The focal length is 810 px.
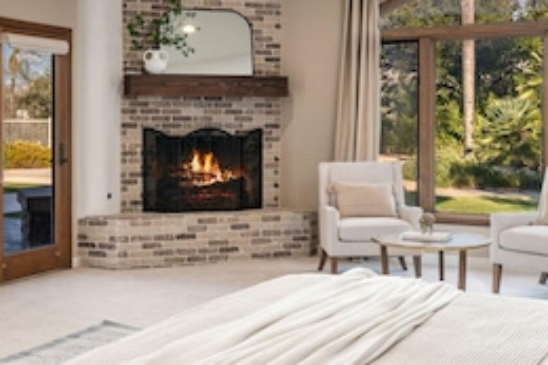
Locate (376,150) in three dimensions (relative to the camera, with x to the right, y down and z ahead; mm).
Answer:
(927, -299, 7608)

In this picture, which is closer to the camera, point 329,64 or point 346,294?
point 346,294

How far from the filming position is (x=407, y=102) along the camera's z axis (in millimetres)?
7730

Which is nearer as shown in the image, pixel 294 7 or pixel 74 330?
pixel 74 330

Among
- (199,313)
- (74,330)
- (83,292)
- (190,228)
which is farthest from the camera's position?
(190,228)

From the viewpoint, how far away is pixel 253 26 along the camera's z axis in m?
7.96

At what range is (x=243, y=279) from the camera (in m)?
6.55

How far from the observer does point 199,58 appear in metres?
7.77

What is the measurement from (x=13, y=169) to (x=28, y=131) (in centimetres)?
36

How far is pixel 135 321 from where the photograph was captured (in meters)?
5.14

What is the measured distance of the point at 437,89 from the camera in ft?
25.0

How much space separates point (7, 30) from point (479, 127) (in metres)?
4.20

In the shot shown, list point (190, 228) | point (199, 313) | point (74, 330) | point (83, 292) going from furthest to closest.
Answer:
point (190, 228)
point (83, 292)
point (74, 330)
point (199, 313)

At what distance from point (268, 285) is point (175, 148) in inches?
184

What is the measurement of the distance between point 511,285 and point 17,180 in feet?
13.0

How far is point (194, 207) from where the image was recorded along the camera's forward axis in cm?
782

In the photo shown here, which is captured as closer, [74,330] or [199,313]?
[199,313]

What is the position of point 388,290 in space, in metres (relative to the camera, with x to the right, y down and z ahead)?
(0.43, 0.41, 3.17)

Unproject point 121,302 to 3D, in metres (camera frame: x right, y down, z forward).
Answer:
(-1.08, 0.85, 5.67)

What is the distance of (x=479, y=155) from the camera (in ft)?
24.6

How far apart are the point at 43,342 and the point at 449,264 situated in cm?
400

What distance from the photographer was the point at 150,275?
6.72 m

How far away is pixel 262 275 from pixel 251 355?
4483 millimetres
